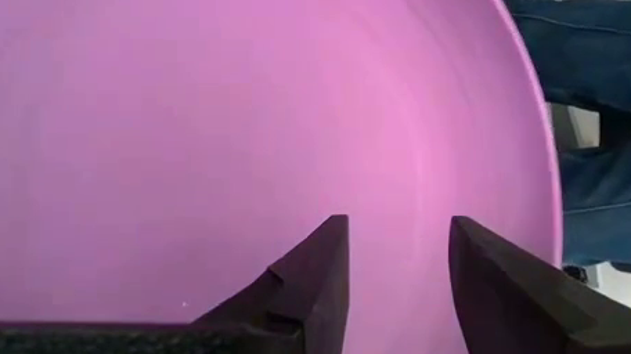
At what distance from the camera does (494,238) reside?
0.087m

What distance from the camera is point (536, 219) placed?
0.132 meters

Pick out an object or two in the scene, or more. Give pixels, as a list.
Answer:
- purple plate (202, 86)

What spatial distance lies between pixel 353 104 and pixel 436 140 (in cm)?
2.9

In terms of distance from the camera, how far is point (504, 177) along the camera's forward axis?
136 millimetres

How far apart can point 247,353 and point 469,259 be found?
5.7cm

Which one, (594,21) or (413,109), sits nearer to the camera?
(413,109)

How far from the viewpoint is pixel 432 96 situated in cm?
13.9

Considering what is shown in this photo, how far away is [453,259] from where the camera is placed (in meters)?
0.097

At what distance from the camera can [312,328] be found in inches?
2.50

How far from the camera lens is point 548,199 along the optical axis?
13.1 centimetres

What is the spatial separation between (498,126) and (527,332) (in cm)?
8.5

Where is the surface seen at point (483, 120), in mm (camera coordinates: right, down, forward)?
(53, -18, 136)

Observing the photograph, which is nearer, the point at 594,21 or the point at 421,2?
the point at 421,2

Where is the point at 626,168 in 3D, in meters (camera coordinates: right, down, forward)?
(0.371, -0.010, 0.508)

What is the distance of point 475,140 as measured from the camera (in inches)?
5.44

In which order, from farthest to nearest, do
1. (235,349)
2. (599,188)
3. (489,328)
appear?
(599,188)
(489,328)
(235,349)

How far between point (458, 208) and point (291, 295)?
0.086m
